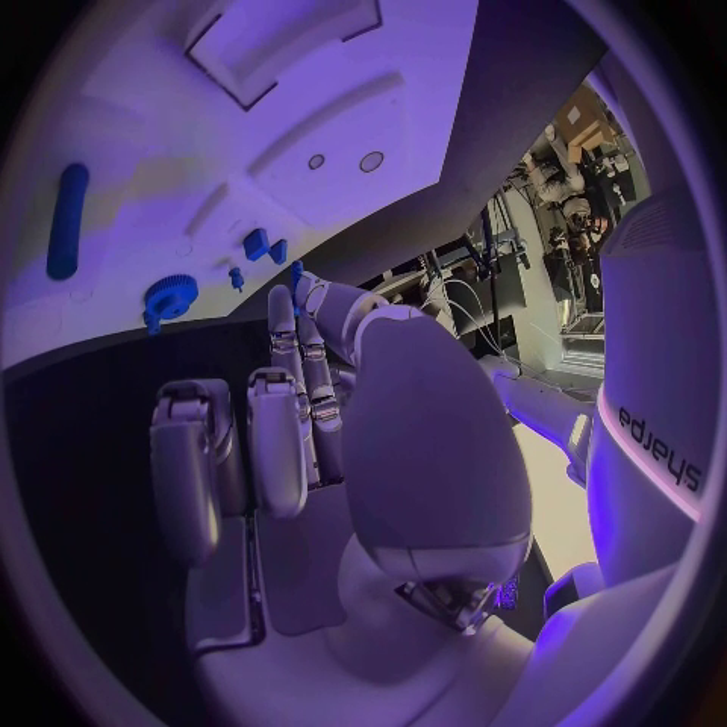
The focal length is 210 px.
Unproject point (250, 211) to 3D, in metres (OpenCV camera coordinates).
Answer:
(-0.086, -0.098, 0.135)

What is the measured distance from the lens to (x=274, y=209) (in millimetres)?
149

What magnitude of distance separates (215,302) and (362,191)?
233 mm

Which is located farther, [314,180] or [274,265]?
[274,265]

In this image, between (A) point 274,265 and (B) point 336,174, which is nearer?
(B) point 336,174

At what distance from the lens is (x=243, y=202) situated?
0.12m

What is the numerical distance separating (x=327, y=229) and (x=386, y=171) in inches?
3.73

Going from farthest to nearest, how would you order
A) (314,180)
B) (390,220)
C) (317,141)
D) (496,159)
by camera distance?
1. (390,220)
2. (496,159)
3. (314,180)
4. (317,141)

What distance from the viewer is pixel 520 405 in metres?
0.36

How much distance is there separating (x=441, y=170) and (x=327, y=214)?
147 mm

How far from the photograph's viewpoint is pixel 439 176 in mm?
207

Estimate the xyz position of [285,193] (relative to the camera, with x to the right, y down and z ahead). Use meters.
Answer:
(-0.057, -0.108, 0.135)

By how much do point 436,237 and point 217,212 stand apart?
0.50 meters

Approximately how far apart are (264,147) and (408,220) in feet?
0.92

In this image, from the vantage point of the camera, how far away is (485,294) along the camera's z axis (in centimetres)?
129.1

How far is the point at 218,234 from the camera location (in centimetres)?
13.6

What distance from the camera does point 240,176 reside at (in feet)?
0.33

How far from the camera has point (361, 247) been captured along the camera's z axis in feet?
1.16

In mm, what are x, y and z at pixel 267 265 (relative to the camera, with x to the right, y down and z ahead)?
(-119, -103, 244)

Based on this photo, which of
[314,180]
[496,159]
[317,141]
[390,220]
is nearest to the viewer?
[317,141]

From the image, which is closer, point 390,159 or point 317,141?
point 317,141

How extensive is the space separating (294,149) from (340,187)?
6.5cm

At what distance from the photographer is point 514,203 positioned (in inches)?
78.71
